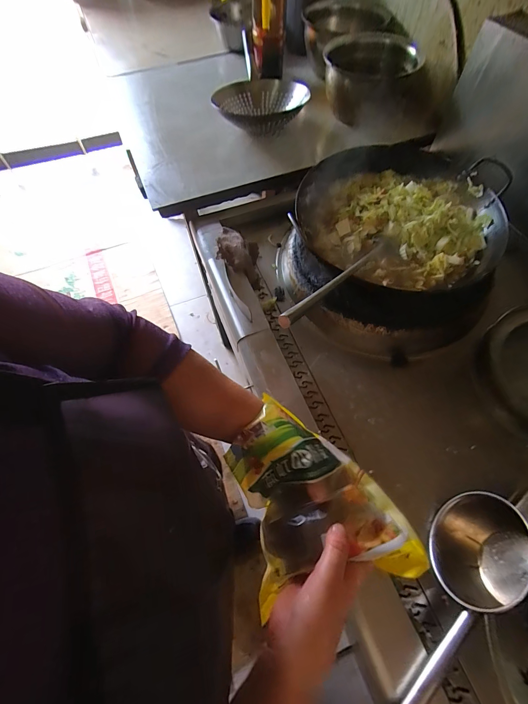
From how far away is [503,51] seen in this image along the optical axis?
70.7 cm

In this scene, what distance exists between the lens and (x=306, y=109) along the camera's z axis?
1075 millimetres

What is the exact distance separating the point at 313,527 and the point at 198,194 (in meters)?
0.825

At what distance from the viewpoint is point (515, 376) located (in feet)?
2.096

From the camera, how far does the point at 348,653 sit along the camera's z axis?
102.6 centimetres

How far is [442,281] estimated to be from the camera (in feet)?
2.126

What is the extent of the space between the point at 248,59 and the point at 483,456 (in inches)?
55.50

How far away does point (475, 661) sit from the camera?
0.519 metres

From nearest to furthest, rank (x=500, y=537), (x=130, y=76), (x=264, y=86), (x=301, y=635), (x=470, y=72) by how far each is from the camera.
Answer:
1. (x=301, y=635)
2. (x=500, y=537)
3. (x=470, y=72)
4. (x=264, y=86)
5. (x=130, y=76)

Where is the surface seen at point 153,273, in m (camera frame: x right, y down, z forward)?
(-0.603, -0.426, 1.691)

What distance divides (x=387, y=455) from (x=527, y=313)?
17.24 inches

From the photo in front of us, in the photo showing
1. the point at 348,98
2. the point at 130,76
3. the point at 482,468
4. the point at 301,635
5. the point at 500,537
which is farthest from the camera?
the point at 130,76

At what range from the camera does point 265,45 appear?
1.068 metres

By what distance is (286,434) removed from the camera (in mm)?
369

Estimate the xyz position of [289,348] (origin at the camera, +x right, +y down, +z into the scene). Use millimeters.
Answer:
(59, -8, 718)

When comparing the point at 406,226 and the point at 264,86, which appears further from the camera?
the point at 264,86

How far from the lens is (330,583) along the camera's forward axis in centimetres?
28.5

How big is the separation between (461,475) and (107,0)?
191.3 centimetres

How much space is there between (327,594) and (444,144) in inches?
46.40

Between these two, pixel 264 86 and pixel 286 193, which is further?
pixel 264 86

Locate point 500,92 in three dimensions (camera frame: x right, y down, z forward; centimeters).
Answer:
(59.0, -64.8, 77.3)

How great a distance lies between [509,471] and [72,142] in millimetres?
2513

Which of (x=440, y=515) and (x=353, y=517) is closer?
(x=353, y=517)
